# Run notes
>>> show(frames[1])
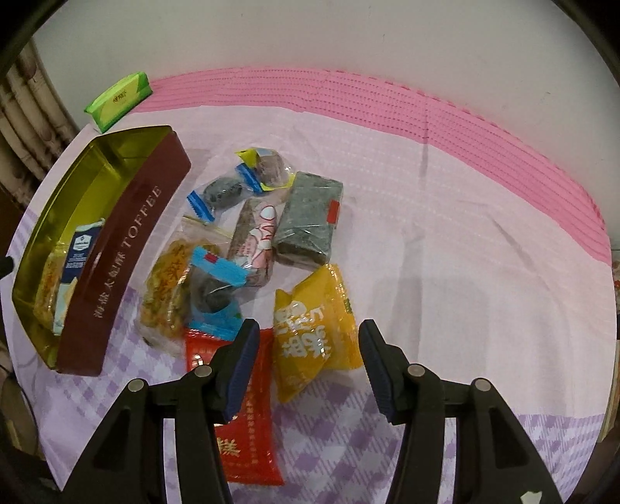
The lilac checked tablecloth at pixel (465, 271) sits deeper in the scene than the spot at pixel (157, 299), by 2.4 cm.
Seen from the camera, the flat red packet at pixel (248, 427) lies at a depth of 11.3 cm.
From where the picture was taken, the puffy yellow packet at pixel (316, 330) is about 10.6 cm away.
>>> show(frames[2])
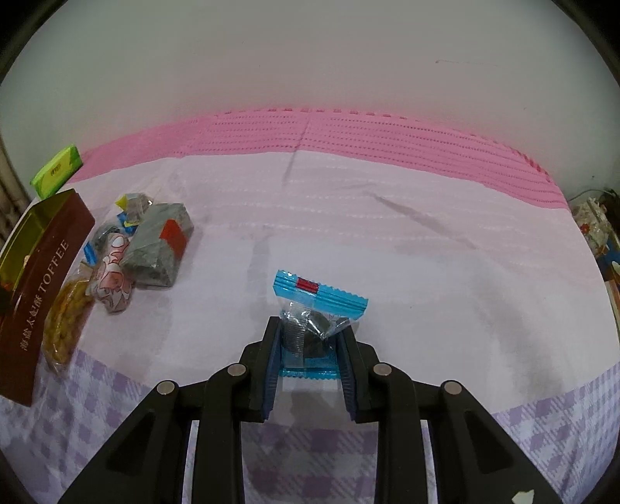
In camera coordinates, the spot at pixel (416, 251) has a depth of 16.0 cm.
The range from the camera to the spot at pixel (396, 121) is 29.5 cm.
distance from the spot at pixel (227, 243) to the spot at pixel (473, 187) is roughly 26.5 cm
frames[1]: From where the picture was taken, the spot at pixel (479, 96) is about 22.3 cm away.
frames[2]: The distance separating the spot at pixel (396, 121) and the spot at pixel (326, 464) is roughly 39.2 cm.
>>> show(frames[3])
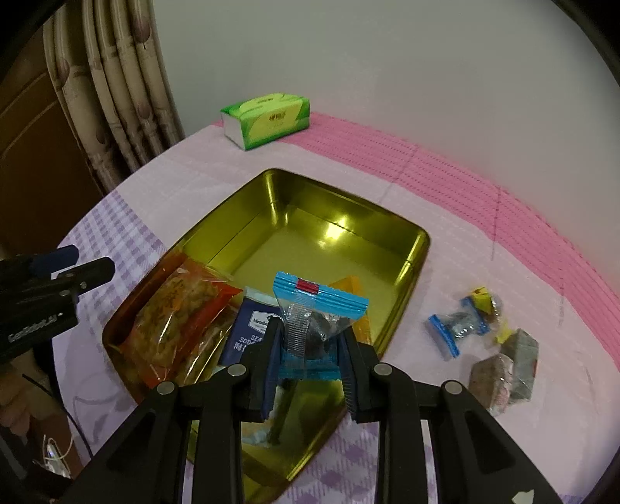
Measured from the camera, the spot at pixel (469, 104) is 24.3 cm away.
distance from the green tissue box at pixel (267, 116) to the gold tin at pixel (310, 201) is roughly 20.1 cm
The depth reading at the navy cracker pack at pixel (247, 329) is 17.0 cm.
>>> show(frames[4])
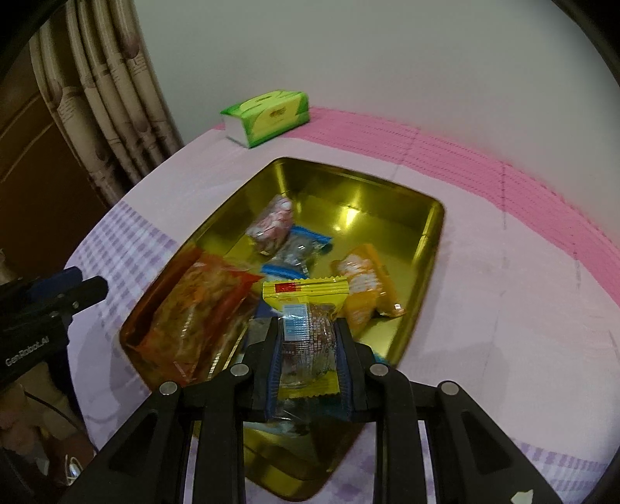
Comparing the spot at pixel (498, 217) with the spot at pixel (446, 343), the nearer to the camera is the spot at pixel (446, 343).
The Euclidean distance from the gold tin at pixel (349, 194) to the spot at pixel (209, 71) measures 63.6 cm.
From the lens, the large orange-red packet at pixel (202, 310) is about 14.2 cm away.
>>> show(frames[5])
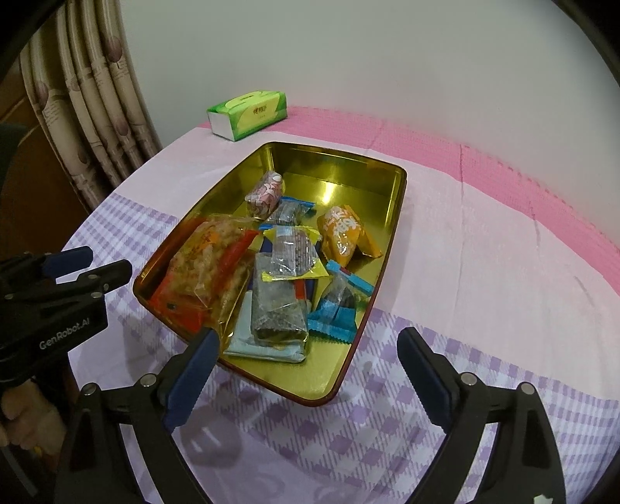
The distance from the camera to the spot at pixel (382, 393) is 15.1 cm.
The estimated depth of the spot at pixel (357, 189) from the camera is 27.6 cm.
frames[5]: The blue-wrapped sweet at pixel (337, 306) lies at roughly 16.7 cm from the camera.
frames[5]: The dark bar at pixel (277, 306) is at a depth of 15.1 cm.
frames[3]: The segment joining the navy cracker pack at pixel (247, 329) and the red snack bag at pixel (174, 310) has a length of 5.6 cm.
